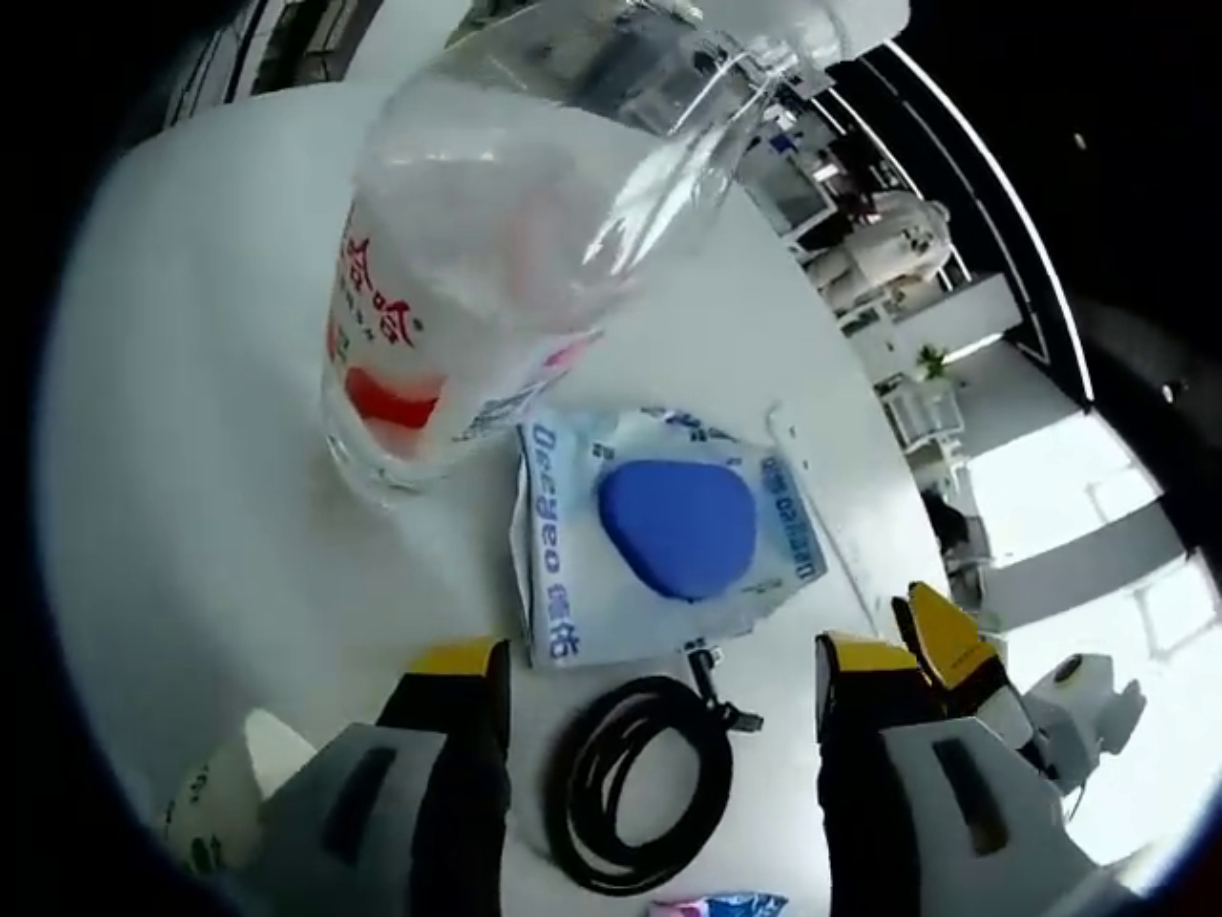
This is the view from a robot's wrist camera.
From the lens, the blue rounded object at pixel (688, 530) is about 20 cm away.
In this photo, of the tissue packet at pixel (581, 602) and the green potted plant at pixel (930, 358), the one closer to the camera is the tissue packet.
